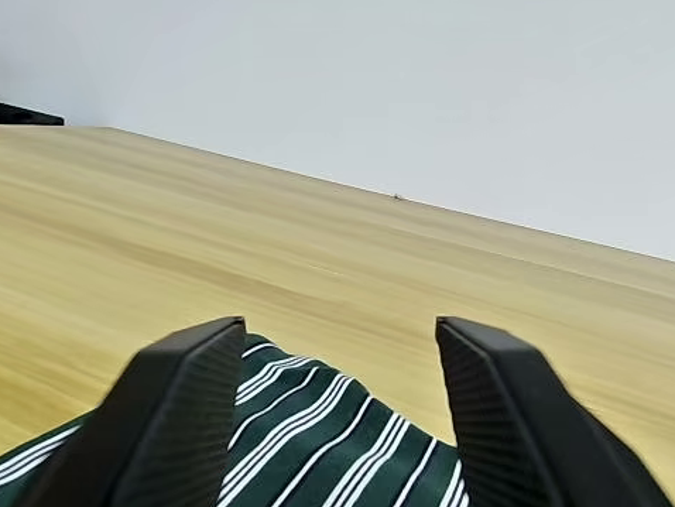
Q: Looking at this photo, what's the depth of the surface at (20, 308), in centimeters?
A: 27.0 centimeters
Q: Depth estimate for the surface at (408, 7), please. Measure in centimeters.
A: 65.1 centimeters
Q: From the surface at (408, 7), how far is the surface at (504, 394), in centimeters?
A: 70.0 centimeters
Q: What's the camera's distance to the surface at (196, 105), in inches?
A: 31.7 inches
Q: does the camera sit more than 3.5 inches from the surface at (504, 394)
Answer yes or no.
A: No
